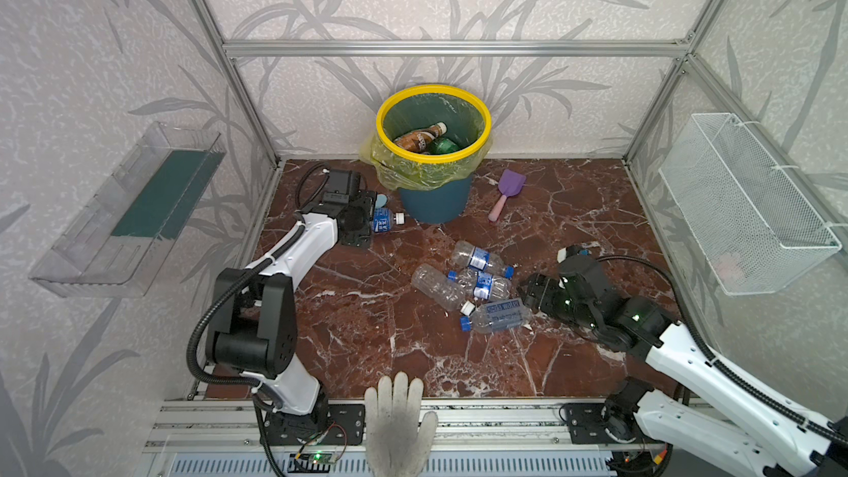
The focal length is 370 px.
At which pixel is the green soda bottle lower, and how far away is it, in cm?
(437, 146), 102.4 cm
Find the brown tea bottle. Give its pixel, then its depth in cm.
(413, 142), 97.8 cm
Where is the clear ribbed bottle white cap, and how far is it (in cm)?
(450, 293), 87.7 cm
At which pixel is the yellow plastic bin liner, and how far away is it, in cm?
(402, 175), 88.1 cm
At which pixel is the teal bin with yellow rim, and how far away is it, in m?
(448, 205), 1.113 m
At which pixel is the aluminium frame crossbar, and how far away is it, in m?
(234, 49), 0.960 m
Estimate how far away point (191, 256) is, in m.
0.876
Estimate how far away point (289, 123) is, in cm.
118.0
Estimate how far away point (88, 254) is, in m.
0.621
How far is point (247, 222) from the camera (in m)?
1.128
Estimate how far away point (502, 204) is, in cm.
110.2
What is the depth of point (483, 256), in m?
0.941
